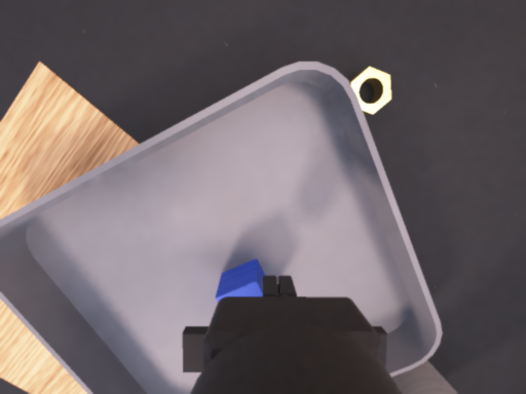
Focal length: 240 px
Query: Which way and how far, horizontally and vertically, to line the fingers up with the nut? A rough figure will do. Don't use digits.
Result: Right by seven centimetres and up by fourteen centimetres
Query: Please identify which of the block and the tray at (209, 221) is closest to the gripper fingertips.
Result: The block
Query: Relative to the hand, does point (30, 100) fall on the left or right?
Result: Left
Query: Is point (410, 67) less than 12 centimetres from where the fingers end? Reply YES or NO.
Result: NO
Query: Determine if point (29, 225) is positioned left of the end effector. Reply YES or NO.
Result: YES
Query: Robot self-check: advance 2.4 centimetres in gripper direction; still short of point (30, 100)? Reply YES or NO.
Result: NO
